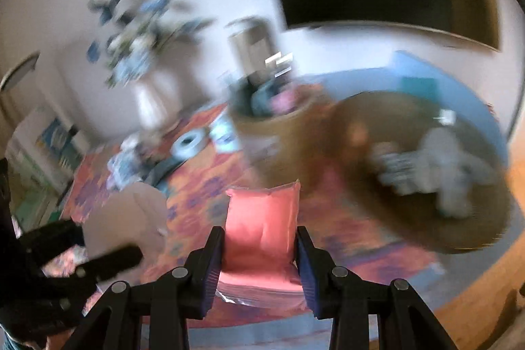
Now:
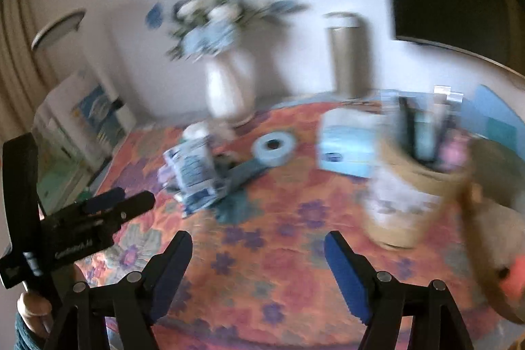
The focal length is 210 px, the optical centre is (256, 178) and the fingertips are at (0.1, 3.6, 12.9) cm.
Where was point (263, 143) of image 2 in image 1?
[180, 141]
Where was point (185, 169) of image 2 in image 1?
[120, 170]
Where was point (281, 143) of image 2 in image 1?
[192, 139]
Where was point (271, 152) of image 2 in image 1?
[185, 147]
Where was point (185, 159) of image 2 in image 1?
[120, 163]
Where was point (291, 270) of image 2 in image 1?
[197, 229]
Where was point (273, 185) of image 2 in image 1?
[186, 172]
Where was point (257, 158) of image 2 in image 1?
[174, 154]
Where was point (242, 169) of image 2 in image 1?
[163, 164]
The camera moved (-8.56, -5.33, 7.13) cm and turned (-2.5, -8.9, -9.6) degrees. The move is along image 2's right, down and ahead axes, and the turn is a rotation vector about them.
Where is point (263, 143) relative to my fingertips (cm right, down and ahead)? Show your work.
Match in image 1: (180, 141)
Lens distortion: too large to triangulate
Depth by eye ≈ 34.3 cm
Right of the camera ≈ 1.1 cm
Down from the camera ≈ -5.9 cm
Offset = (right, down, depth) − fingertips = (1.1, -5.9, 34.3) − (0.1, 3.6, 12.9) = (1.0, -9.5, 21.4) cm
Would the fingertips close on that exact spot? no
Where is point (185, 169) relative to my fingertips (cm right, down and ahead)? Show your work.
Match in image 1: (120, 170)
Lens distortion: too large to triangulate
Depth by eye ≈ 28.4 cm
Right of the camera ≈ -10.1 cm
Down from the camera ≈ -1.3 cm
Offset = (right, down, depth) − fingertips = (-10.1, -1.3, 28.4) − (0.1, 3.6, 12.9) = (-10.2, -4.9, 15.5) cm
Would the fingertips close on that exact spot? no
